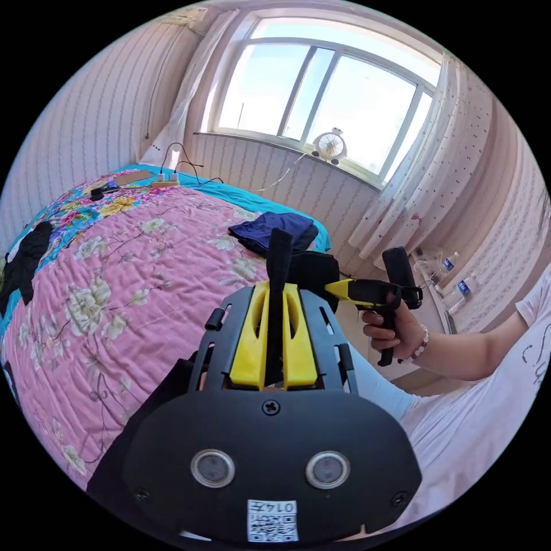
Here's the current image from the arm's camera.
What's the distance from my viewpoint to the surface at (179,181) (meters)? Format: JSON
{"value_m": 1.010}
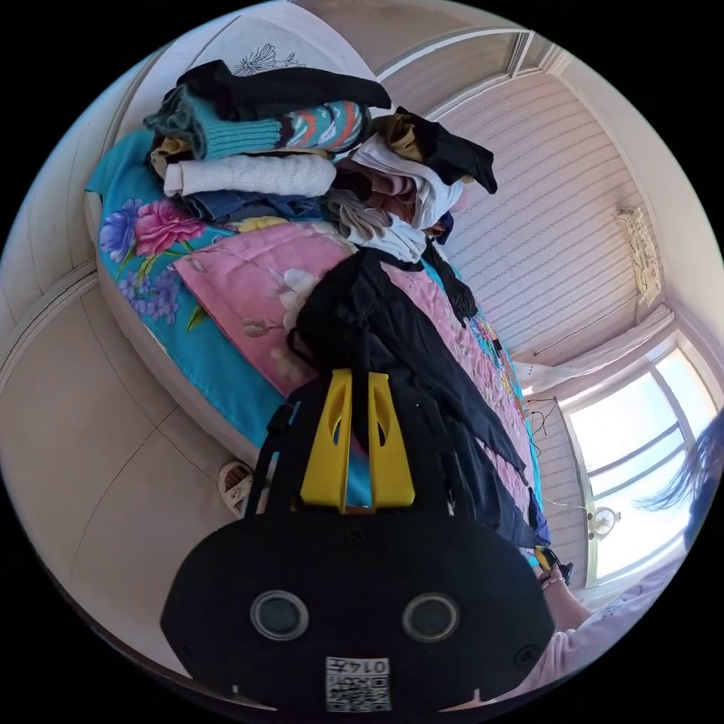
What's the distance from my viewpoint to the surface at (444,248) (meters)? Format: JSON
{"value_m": 2.039}
